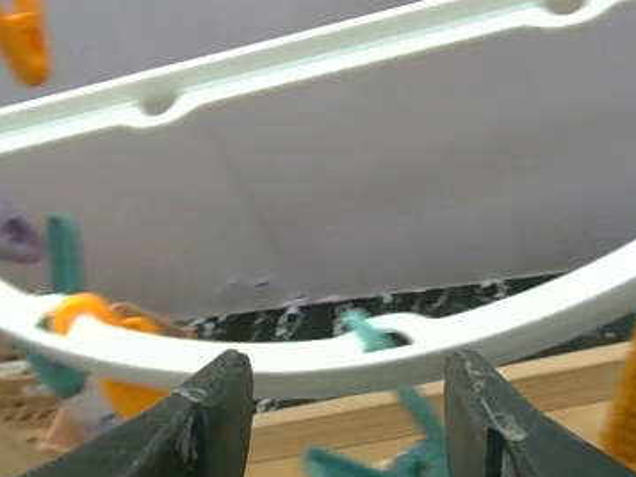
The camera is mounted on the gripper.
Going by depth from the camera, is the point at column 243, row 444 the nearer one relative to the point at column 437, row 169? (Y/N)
Y
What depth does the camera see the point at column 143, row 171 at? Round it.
Approximately 0.75 m.
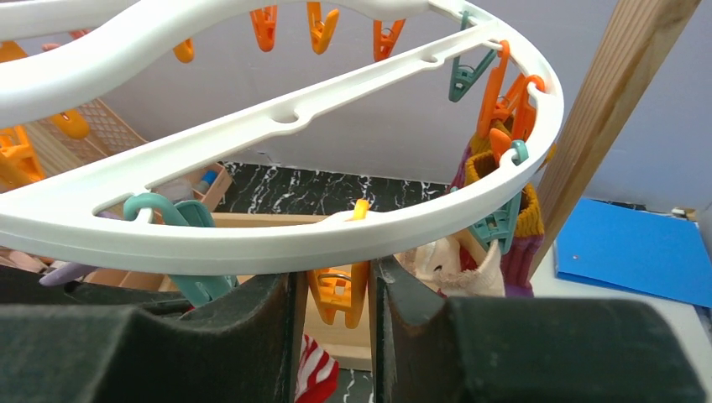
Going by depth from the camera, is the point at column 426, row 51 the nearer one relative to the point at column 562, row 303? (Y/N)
N
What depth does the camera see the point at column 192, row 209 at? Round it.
Approximately 0.13 m.
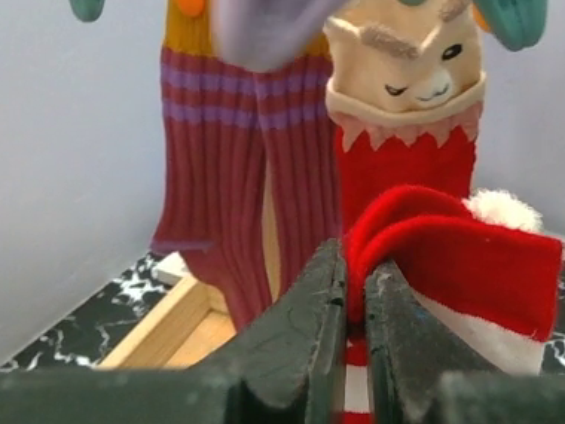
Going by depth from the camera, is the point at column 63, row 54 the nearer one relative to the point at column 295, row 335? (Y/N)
N
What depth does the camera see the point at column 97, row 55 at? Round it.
Approximately 0.63 m.
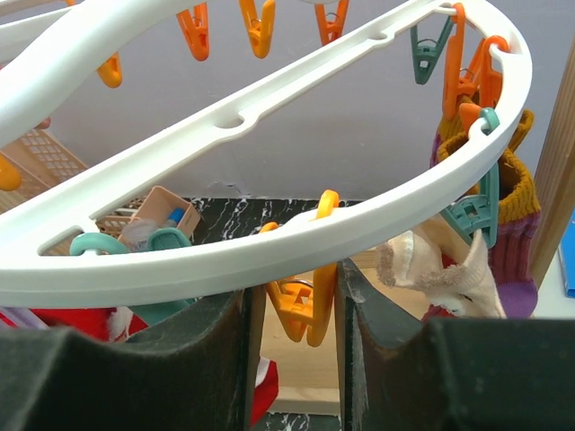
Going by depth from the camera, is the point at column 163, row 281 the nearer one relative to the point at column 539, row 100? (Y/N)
Y
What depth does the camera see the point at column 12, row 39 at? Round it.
Approximately 0.22 m.
